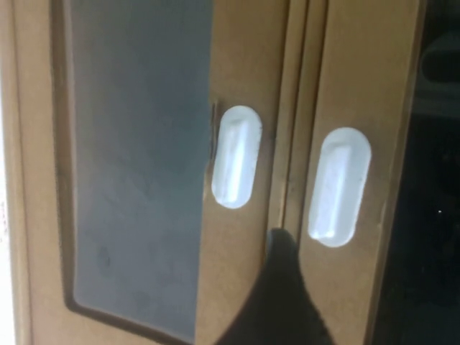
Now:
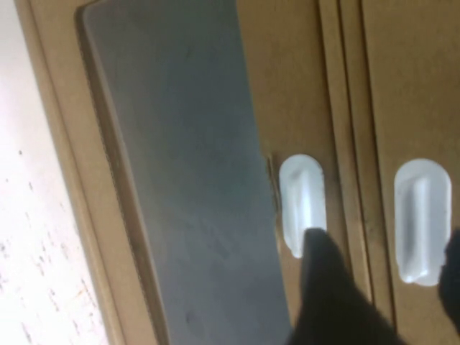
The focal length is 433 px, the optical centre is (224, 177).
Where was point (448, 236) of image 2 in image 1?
[359, 204]
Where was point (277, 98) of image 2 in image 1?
[236, 45]
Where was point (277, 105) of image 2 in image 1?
[234, 52]
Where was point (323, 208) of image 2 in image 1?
[254, 162]
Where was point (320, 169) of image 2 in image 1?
[260, 124]
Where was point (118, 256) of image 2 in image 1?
[40, 178]
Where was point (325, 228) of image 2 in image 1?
[251, 182]
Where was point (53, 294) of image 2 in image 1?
out of view
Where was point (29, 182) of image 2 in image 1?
out of view
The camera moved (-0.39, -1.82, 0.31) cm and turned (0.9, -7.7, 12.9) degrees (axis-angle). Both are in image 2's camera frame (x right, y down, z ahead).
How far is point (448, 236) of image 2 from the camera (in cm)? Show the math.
In image 1: (359, 204)
Lens distortion: small
Corrected for the turn = (359, 204) rotated by (-0.9, 7.7, -12.9) degrees = (429, 173)
Disparity in y = 173 - 236 = -63 px
Pixels from centre = 173 - 177 = -4 px
Depth = (focal length * move down - pixels from centre * move ahead) / disparity = (433 * (-1.82) - (-4) * 0.31) / (-63) = (-788.06 - (-1.24)) / (-63) = -786.82 / (-63) = 12.5 cm
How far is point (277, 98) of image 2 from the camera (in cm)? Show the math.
In image 1: (236, 45)
Lens distortion: small
Corrected for the turn = (236, 45) rotated by (-0.9, 7.7, -12.9) degrees = (265, 45)
Disparity in y = 45 - 98 = -53 px
Pixels from centre = 45 - 177 = -132 px
Depth = (focal length * move down - pixels from centre * move ahead) / disparity = (433 * (-1.82) - (-132) * 0.31) / (-53) = (-788.06 - (-40.92)) / (-53) = -747.14 / (-53) = 14.1 cm
